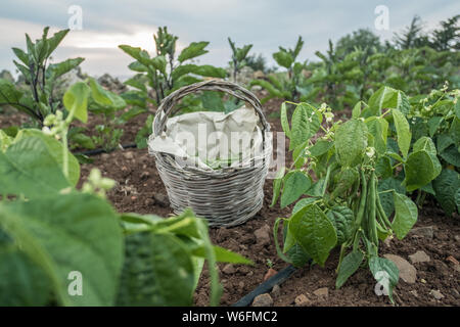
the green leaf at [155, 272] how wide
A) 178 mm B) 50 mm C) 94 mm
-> C
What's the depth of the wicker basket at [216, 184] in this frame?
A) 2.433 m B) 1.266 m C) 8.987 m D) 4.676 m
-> B
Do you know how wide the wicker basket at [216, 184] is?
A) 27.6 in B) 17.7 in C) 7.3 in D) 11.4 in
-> D
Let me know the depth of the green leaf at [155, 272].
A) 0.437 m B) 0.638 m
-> B
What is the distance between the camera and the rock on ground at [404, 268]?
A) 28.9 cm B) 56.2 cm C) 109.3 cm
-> C
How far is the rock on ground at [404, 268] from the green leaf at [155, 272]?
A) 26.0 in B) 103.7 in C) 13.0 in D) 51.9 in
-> A
